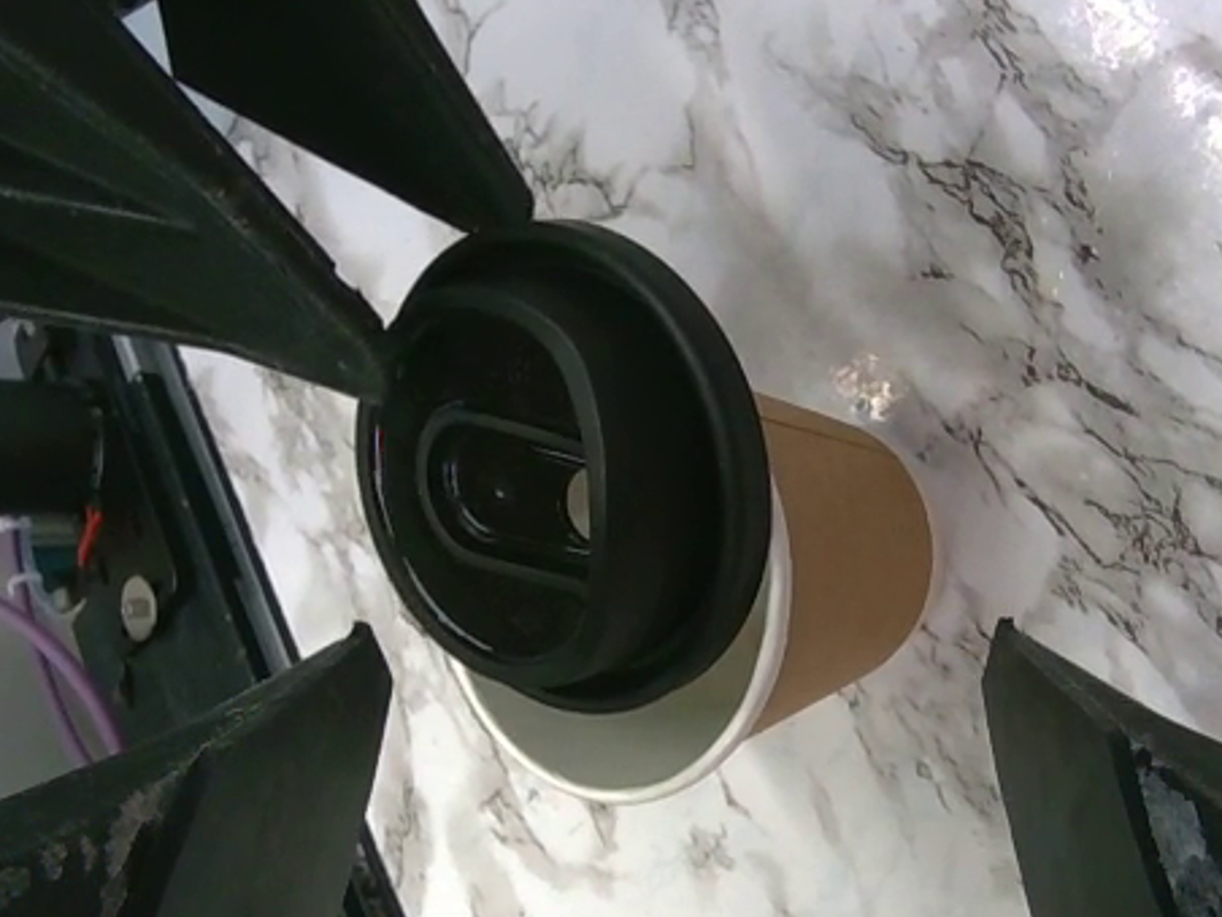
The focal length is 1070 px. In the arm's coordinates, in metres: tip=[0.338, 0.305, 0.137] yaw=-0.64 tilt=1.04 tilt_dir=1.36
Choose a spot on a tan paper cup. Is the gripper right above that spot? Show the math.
Tan paper cup: at (847, 577)
Going straight down, the gripper lands at: (801, 645)
Offset right in the picture ≈ -0.007 m, after correcting for the viewing angle (in raw pixels, the point is right of the landing spot)
Offset up in the picture ≈ 0.010 m
Picture right, in the arm's axes = (cos(yaw), sin(yaw)) = (cos(-0.64), sin(-0.64)) = (0.802, -0.597)
Picture up, in the arm's axes = (-sin(yaw), cos(yaw)) = (0.597, 0.802)
Move = offset right * picture right + offset up * picture up = -0.007 * (0.802, -0.597) + 0.010 * (0.597, 0.802) = (0.000, 0.012) m
Target = tip + move = (0.338, 0.305) + (0.000, 0.012) = (0.338, 0.317) m
Distance to move = sqrt(0.000^2 + 0.012^2) = 0.012 m
Lined up (within 0.02 m)? 0.012 < 0.02, so yes
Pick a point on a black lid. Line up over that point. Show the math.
Black lid: at (560, 380)
Going straight down, the gripper lands at: (801, 645)
Offset right in the picture ≈ -0.029 m
Offset up in the picture ≈ 0.044 m
Picture right, in the arm's axes = (cos(yaw), sin(yaw)) = (cos(-0.64), sin(-0.64)) = (0.802, -0.597)
Picture up, in the arm's axes = (-sin(yaw), cos(yaw)) = (0.597, 0.802)
Move = offset right * picture right + offset up * picture up = -0.029 * (0.802, -0.597) + 0.044 * (0.597, 0.802) = (0.003, 0.053) m
Target = tip + move = (0.338, 0.305) + (0.003, 0.053) = (0.341, 0.358) m
Distance to move = sqrt(0.003^2 + 0.053^2) = 0.053 m
Lined up already (within 0.02 m)? 0.053 >= 0.02, so no
